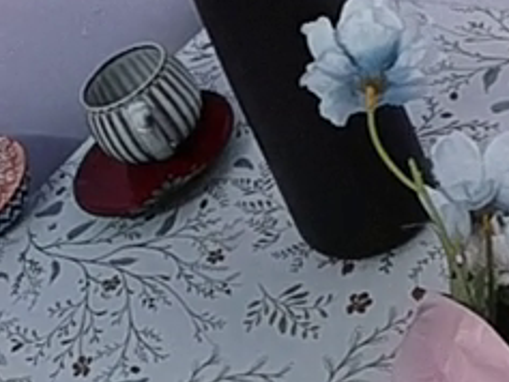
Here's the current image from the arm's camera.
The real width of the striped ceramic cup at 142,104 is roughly 9.7 cm.
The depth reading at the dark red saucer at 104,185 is 62.7 cm.
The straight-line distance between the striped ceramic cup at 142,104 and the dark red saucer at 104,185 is 9.7 cm.
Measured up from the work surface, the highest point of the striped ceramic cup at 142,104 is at 8.5 cm.
